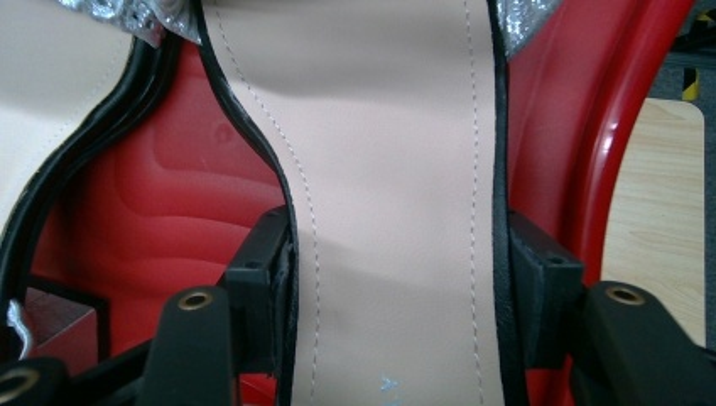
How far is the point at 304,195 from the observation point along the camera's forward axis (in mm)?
76

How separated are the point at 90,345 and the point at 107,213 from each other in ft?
0.195

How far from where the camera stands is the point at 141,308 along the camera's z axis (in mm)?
161

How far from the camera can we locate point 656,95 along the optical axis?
1087 millimetres

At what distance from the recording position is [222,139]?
134 mm

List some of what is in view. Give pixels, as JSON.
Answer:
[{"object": "glittery strap", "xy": [522, 19]}]

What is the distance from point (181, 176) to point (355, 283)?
0.321ft

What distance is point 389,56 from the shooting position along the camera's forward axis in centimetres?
7.4

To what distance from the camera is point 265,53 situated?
7.5 centimetres

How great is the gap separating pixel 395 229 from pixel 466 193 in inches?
0.66

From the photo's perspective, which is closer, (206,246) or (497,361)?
(497,361)

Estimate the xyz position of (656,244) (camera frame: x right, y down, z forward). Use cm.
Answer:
(35.8, 5.0, 43.6)

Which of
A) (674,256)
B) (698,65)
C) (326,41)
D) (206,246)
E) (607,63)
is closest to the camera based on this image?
(326,41)

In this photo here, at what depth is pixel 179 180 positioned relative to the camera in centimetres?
14.1

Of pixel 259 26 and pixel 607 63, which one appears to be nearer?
pixel 259 26

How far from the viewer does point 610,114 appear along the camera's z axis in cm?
10.8

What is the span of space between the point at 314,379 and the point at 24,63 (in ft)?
0.473

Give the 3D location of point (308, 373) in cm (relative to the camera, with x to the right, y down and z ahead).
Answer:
(-1.0, 3.4, 7.3)
